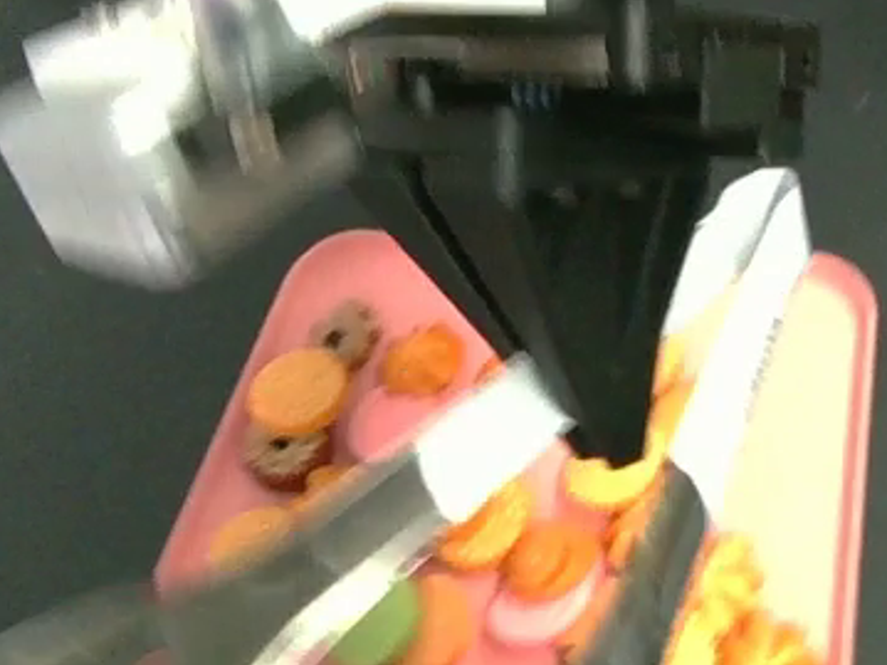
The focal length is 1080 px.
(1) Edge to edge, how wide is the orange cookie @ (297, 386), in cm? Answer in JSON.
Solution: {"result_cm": 4.9}
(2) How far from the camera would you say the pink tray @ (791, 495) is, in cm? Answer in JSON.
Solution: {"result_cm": 45.0}
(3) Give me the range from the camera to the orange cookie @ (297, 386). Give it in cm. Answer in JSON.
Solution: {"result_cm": 50.9}
